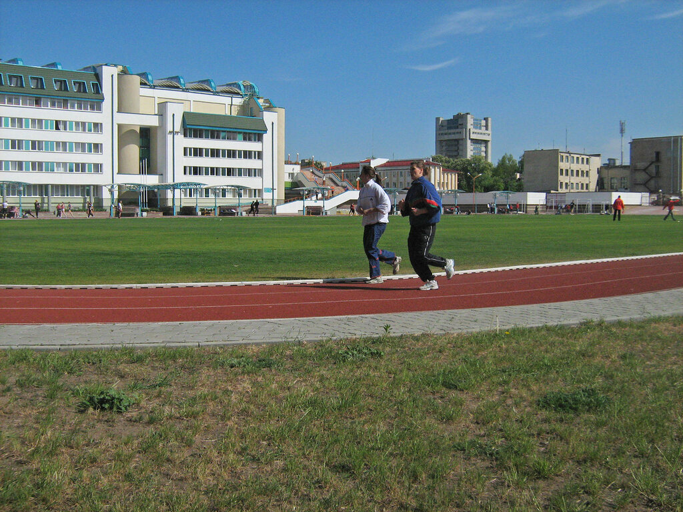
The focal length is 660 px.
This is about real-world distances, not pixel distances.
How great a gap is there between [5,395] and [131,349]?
4.57 ft

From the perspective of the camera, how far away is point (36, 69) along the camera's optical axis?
258 feet

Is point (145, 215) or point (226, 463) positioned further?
point (145, 215)

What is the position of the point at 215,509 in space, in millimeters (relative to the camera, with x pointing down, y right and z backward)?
(1264, -626, -3293)

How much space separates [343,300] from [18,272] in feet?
26.9

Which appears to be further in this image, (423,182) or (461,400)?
(423,182)

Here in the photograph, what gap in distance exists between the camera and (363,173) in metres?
11.5

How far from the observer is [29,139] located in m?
77.6

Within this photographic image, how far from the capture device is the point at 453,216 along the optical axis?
75.7 metres

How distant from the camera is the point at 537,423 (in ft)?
14.5

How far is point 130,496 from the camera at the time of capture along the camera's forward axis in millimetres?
3395

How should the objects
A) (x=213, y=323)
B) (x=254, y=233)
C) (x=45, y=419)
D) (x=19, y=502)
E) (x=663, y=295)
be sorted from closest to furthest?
(x=19, y=502) < (x=45, y=419) < (x=213, y=323) < (x=663, y=295) < (x=254, y=233)

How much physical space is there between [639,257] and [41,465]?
16.1m

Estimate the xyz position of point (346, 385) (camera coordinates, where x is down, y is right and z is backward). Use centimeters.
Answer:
(101, 4, -514)

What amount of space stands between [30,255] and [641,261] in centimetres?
1610

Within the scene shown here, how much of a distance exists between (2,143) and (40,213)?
11122 millimetres

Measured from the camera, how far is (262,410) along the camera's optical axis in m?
4.64

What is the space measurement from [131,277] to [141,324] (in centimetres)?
578

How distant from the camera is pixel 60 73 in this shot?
7956cm

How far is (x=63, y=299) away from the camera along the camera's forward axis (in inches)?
391

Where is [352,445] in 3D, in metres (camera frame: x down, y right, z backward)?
(1.15, 0.07, -4.00)

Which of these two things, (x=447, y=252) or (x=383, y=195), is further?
(x=447, y=252)

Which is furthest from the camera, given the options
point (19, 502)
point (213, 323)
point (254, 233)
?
point (254, 233)
